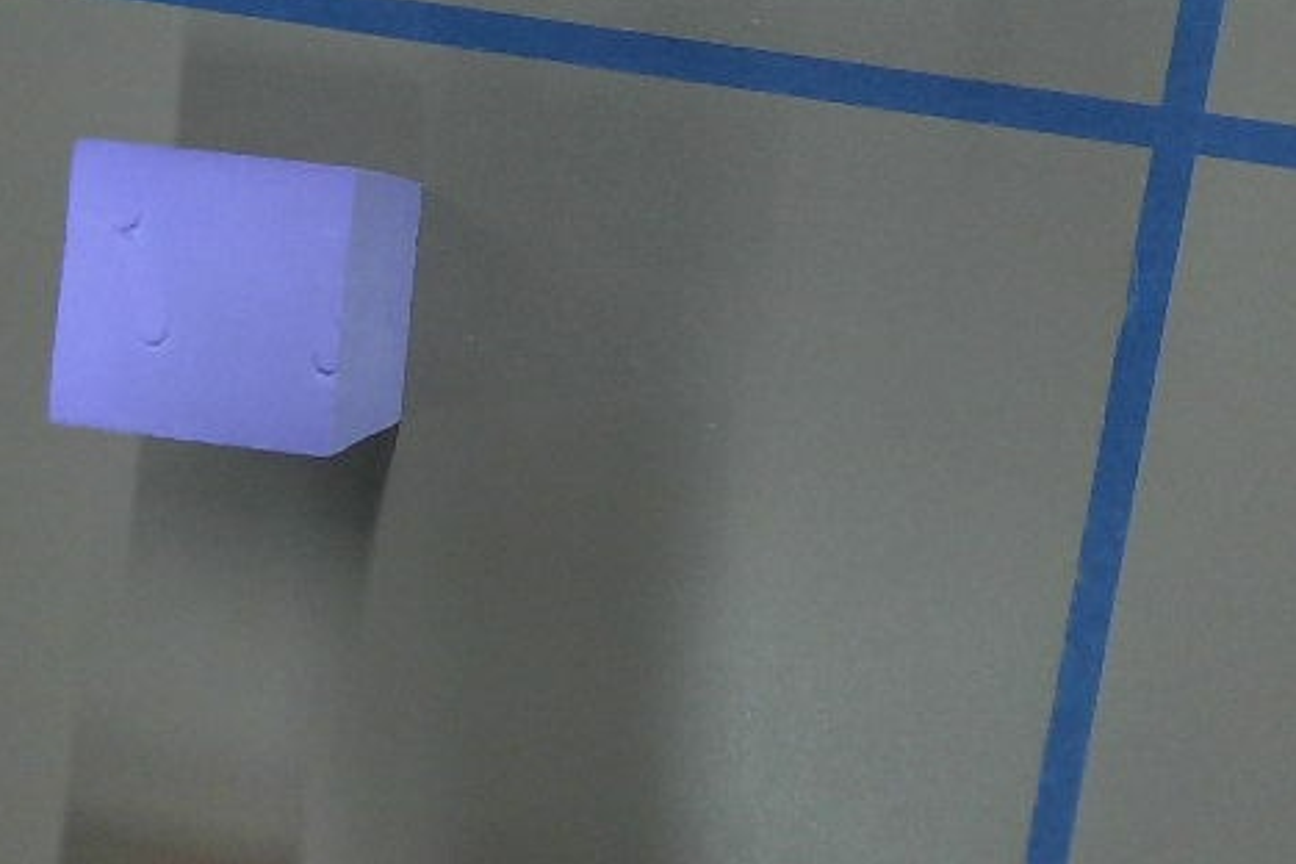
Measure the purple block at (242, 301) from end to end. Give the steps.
Real size ~ 8.0 cm
Edges: (62, 281), (409, 320)
Size in the image = sqrt((409 - 62)**2 + (320 - 281)**2) = 349 px
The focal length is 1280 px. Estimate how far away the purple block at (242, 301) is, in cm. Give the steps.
Depth = focal length * real size / size in the image = 1280 * 8.0 / 349 = 29.3 cm
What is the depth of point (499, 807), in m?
0.329
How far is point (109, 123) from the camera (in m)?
0.332
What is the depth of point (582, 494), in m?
0.324
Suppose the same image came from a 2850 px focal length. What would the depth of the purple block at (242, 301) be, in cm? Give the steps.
Depth = focal length * real size / size in the image = 2850 * 8.0 / 349 = 65.3 cm
